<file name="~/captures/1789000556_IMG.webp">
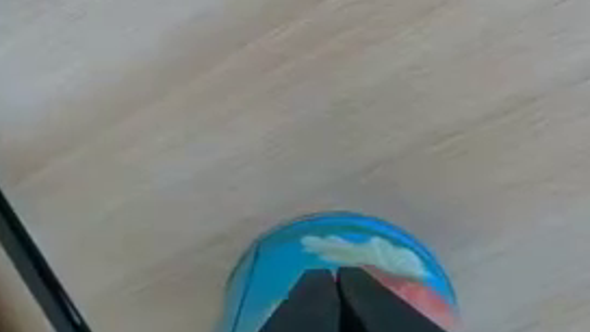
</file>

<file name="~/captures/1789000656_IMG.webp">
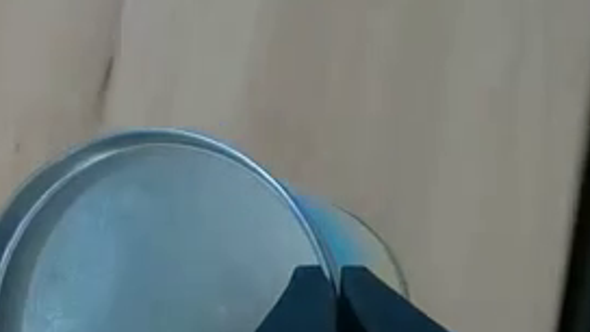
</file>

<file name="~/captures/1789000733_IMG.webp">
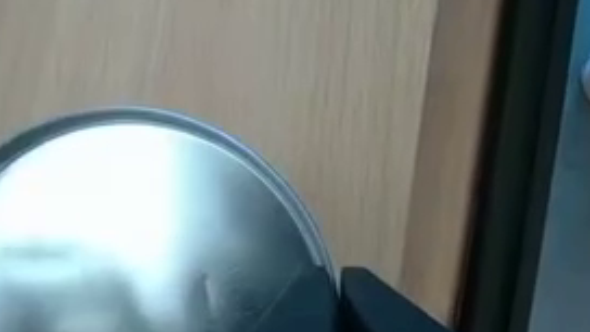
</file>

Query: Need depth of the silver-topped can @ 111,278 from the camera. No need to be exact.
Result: 5 in
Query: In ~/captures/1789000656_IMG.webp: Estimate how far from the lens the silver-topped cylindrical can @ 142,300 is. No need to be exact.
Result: 5 in
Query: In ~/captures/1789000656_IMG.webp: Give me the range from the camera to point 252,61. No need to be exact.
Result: 11 in
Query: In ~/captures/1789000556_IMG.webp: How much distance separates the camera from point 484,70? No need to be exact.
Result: 7 in
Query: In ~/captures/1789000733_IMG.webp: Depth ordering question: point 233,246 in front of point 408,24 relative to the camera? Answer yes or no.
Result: Yes
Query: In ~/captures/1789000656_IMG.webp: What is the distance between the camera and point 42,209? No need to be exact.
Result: 5 in
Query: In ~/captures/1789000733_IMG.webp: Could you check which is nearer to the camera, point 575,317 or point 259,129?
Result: Point 259,129
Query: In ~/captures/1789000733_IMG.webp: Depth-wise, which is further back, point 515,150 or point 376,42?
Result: Point 515,150
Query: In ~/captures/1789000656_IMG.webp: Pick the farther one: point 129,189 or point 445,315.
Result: Point 445,315
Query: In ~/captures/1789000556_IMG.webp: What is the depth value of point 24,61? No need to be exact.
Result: 7 in
